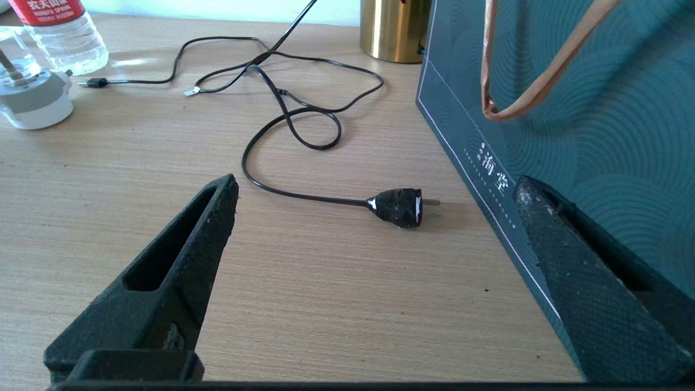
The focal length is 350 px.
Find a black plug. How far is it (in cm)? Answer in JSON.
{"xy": [397, 204], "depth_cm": 28.3}
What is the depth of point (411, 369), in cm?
21.3
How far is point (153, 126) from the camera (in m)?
0.39
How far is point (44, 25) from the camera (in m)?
0.40
